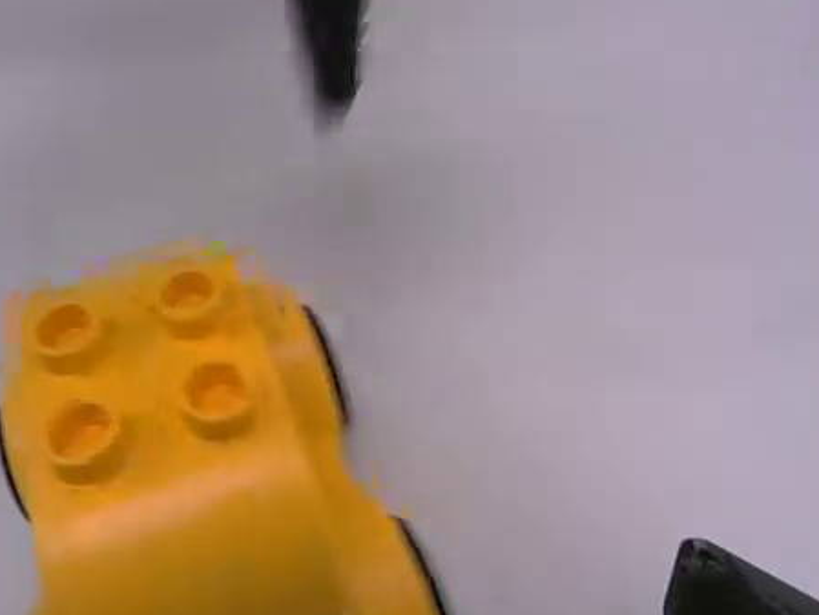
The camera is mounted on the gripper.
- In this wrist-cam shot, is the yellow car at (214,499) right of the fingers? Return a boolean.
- false
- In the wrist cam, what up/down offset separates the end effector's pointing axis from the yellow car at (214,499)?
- up 0.018 m
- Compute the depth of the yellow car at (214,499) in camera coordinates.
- approx. 0.083 m
